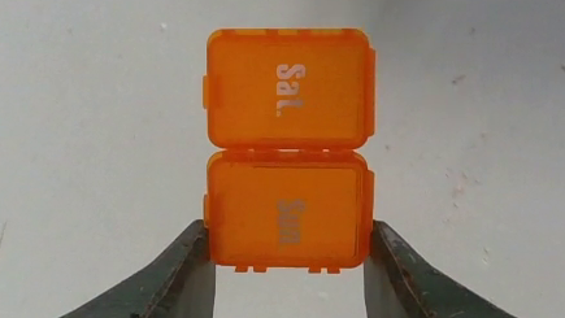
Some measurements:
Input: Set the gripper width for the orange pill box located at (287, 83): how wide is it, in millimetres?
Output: 27 millimetres
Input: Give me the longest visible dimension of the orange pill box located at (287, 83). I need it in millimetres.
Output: 40 millimetres
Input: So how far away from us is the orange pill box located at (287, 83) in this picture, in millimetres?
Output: 128 millimetres
